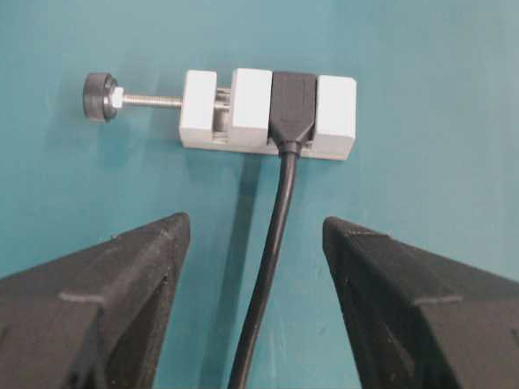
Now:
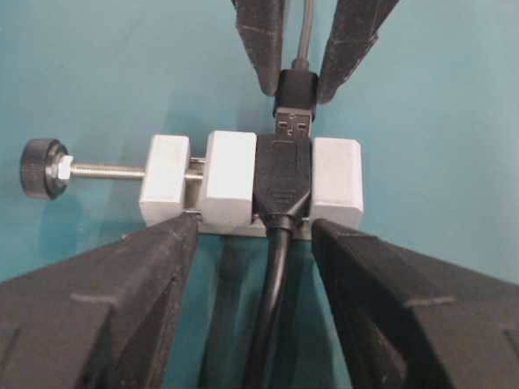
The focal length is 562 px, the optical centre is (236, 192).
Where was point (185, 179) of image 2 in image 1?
[215, 108]
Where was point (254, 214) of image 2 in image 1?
[269, 138]
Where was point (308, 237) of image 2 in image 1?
[312, 156]
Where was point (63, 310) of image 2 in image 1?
on the gripper
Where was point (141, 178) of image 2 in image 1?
[179, 107]
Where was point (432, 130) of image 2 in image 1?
[423, 64]
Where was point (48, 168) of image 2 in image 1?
[105, 99]
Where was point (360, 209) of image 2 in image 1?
[353, 137]
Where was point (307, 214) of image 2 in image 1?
[311, 139]
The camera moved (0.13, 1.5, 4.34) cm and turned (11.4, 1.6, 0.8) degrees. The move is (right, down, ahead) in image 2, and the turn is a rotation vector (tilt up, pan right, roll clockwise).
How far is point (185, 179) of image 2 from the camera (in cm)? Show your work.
Same point in image 1: (215, 108)
Lens distortion: small
Without the rotation = (215, 108) rotated by (-11.4, -1.6, -0.8) degrees = (199, 221)
Shift in y = 221 - 179 = 42 px
Pixels from centre = 221 - 192 = 29 px
Depth = (focal length * move down - pixels from centre * move ahead) / shift = (562 * 1.5 - 29 * 4.34) / 42 = (843 - 125.86) / 42 = 717.14 / 42 = 17.1 cm
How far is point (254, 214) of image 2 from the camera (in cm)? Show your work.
Same point in image 1: (269, 138)
Lens distortion: small
Without the rotation = (269, 138) rotated by (-11.4, -1.6, -0.8) degrees = (253, 250)
Shift in y = 250 - 214 = 36 px
Pixels from centre = 250 - 192 = 58 px
Depth = (focal length * move down - pixels from centre * move ahead) / shift = (562 * 1.5 - 58 * 4.34) / 36 = (843 - 251.72) / 36 = 591.28 / 36 = 16.4 cm
